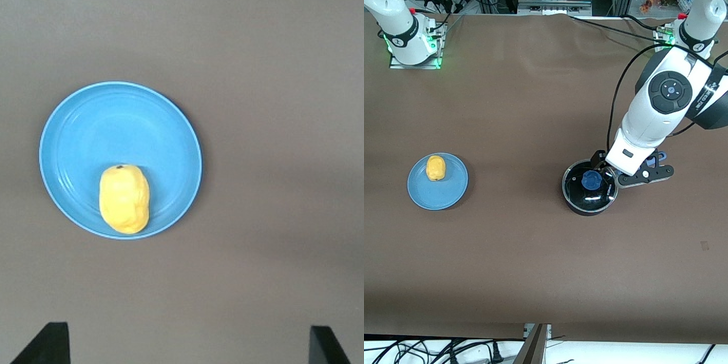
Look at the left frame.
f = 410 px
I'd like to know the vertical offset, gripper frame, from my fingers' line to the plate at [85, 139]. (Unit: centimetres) 7.4 cm up
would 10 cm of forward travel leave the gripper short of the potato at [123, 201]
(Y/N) Y
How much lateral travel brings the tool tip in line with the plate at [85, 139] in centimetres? 15.3 cm to the left
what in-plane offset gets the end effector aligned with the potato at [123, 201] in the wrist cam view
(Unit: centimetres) 10.0 cm to the left / 0.1 cm up
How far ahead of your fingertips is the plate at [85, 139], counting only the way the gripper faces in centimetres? 35.8 cm
